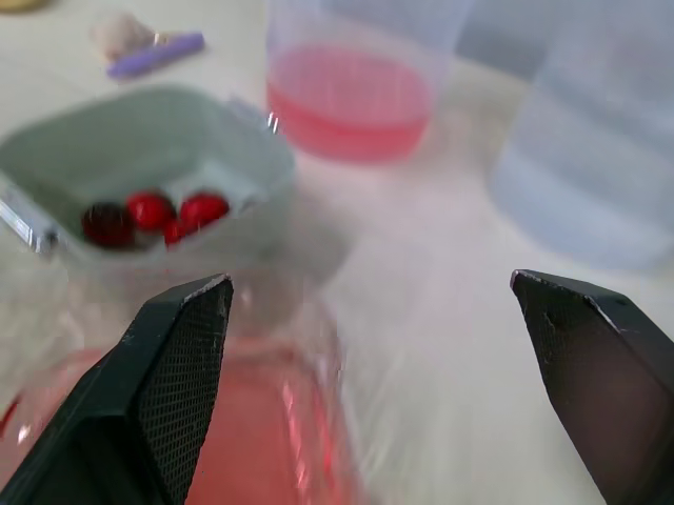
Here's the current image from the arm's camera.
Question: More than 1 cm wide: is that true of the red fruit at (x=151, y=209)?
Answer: yes

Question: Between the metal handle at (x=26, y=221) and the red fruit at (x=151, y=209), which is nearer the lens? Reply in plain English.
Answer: That would be the metal handle.

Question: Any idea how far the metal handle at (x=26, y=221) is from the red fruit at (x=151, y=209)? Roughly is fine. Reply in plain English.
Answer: I get 8 cm.

